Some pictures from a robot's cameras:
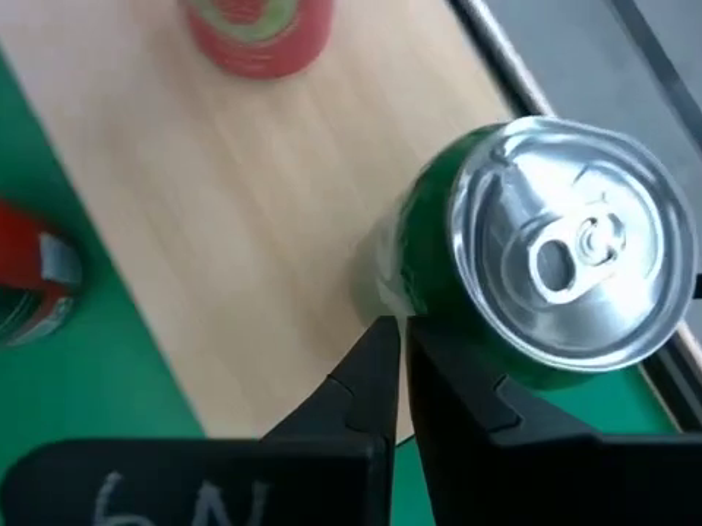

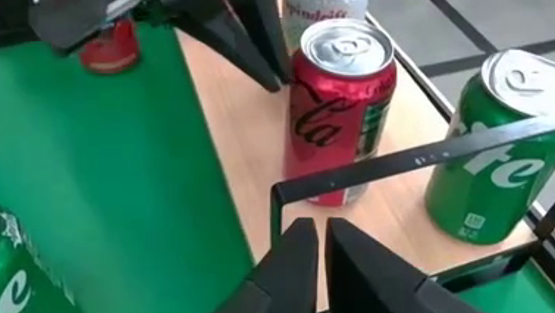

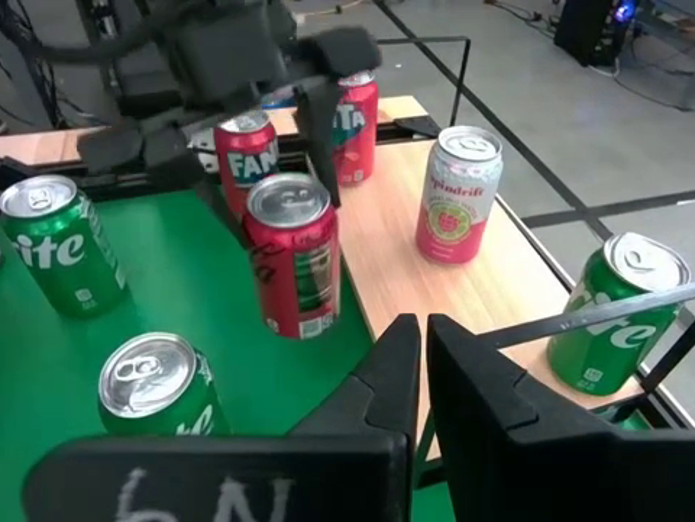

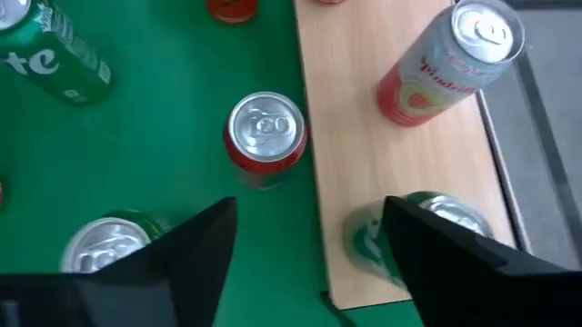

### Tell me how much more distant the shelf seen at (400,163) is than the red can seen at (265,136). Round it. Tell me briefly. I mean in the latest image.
Looks like 9 centimetres.

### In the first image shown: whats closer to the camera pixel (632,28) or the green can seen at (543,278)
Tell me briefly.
I'd say the green can seen at (543,278).

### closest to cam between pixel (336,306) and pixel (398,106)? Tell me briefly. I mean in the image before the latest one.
Should be pixel (336,306).

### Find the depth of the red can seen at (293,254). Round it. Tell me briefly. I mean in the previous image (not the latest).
Around 31 centimetres.

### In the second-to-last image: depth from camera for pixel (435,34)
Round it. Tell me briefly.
Close to 344 centimetres.

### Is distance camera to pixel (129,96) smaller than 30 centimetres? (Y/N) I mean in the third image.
N.

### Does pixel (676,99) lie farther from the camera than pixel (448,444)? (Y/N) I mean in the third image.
Y.

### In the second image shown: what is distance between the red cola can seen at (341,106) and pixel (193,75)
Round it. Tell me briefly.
Straight line: 21 centimetres.

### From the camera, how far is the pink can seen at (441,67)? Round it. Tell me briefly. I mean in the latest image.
Looks like 21 centimetres.

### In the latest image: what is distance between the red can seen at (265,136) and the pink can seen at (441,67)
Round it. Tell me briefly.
14 centimetres or so.

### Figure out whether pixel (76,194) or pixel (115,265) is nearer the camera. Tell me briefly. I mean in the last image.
That would be pixel (115,265).

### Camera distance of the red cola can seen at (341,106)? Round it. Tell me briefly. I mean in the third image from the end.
Close to 27 centimetres.

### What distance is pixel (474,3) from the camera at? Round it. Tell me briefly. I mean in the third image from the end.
Maybe 218 centimetres.

